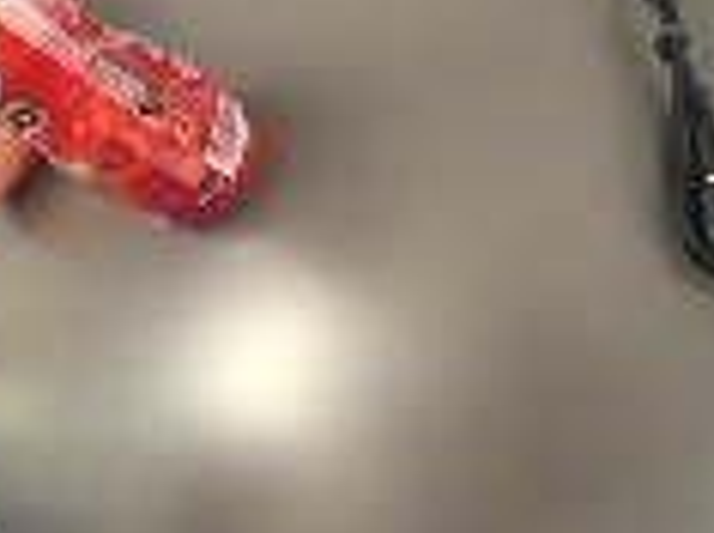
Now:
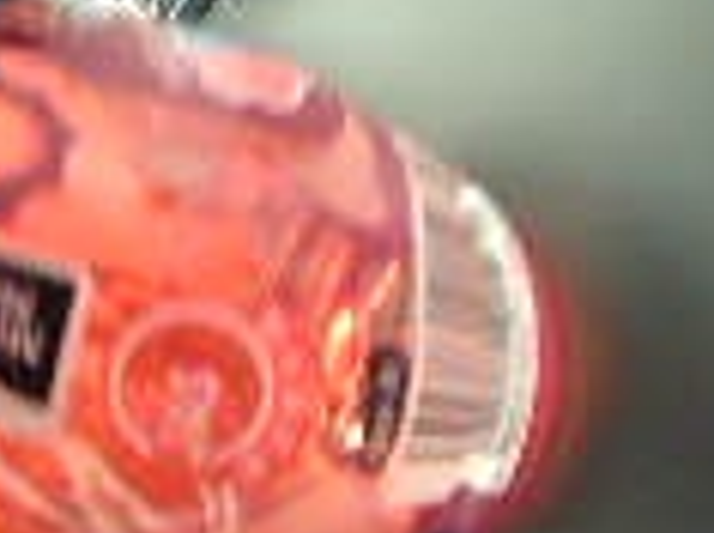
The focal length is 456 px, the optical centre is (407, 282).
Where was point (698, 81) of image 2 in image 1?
[323, 69]
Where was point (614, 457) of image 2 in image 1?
[280, 178]
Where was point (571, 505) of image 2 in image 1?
[267, 195]
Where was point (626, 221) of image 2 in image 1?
[292, 111]
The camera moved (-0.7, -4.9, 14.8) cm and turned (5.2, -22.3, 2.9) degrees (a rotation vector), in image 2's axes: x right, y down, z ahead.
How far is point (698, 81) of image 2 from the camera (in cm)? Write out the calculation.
Match in image 1: (323, 69)
Lens distortion: too large to triangulate
Estimated depth ≈ 5.6 cm
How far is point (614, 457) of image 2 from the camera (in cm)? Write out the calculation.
Match in image 1: (280, 178)
Lens distortion: too large to triangulate
Estimated depth ≈ 5.5 cm
